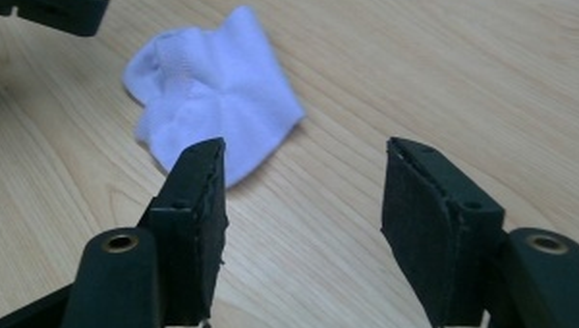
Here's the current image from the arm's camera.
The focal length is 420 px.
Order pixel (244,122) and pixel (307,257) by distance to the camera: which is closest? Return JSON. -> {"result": "pixel (307,257)"}
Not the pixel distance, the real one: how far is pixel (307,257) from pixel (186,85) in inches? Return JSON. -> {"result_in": 4.4}
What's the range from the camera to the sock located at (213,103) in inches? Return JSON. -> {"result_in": 8.5}
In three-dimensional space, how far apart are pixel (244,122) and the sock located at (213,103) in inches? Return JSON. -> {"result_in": 0.8}
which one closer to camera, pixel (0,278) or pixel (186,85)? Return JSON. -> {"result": "pixel (0,278)"}
